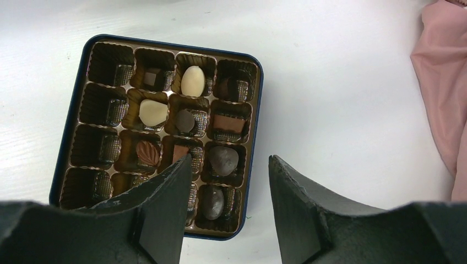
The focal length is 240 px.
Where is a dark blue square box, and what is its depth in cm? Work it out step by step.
Location: (254, 110)
Edges: (65, 123), (253, 151)
Apparent size = √((253 − 65)² + (151 − 123)²) = 190 px
True size ≈ 18.3 cm
Distance = focal length × true size / apparent size = 240 × 18.3 / 190 = 23.1 cm
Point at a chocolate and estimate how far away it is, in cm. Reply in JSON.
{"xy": [193, 81], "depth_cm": 25.9}
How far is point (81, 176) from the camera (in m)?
0.243
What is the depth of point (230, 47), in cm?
30.0
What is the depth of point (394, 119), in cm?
29.6
